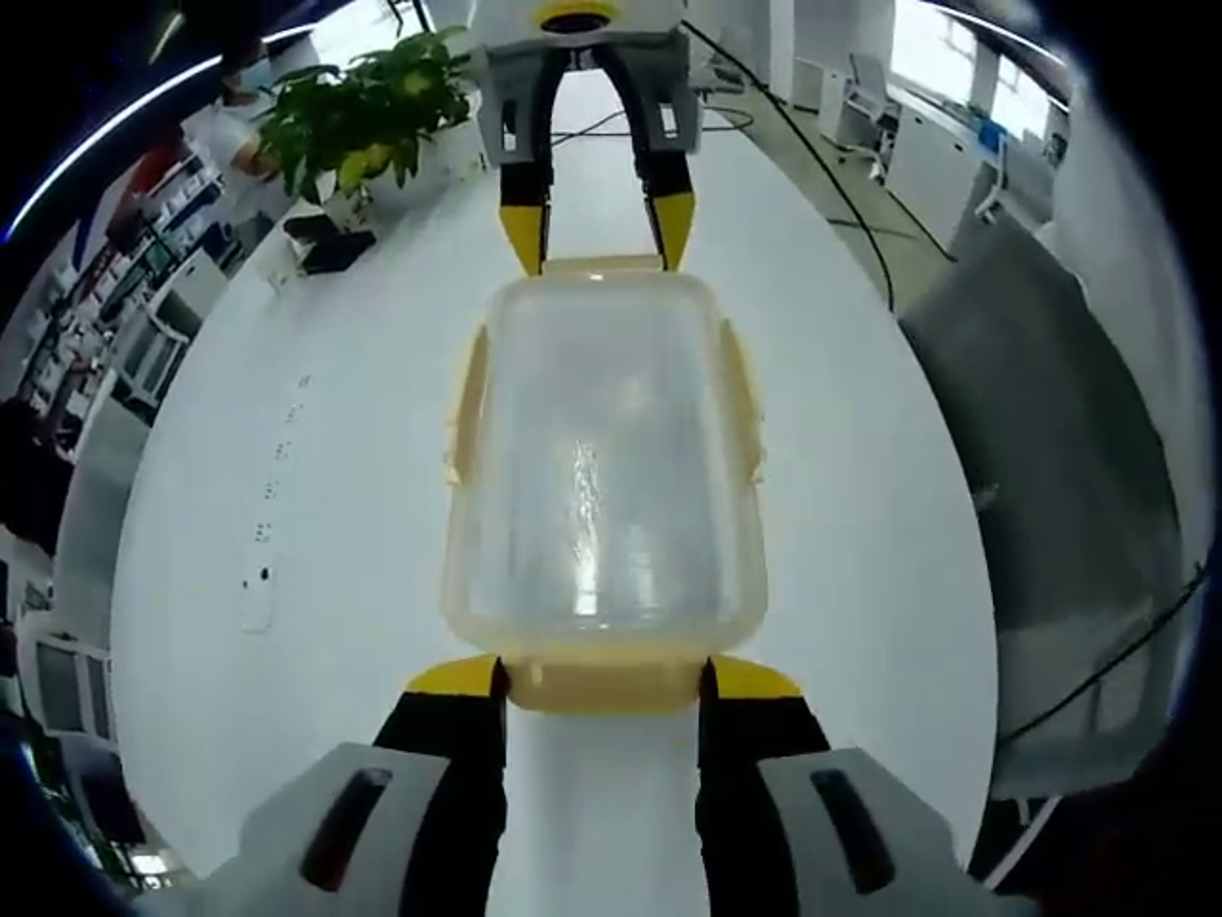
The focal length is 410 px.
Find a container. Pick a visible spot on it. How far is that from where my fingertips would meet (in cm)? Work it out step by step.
Where the fingertips would meet: pixel (596, 628), depth ≈ 12.4 cm
Container: pixel (604, 545), depth ≈ 12.9 cm
Ahead = object depth - fingertip depth = 12.9 - 12.4 = 0.5 cm
Right of the fingertips ≈ 0.2 cm
Down from the fingertips ≈ -2.7 cm
Total distance = √(ahead² + right² + down²) = √(0.5² + 0.2² + (-2.7)²) = 2.8 cm
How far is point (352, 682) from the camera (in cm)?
21.2
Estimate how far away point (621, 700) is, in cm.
10.6
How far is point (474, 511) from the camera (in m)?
0.131
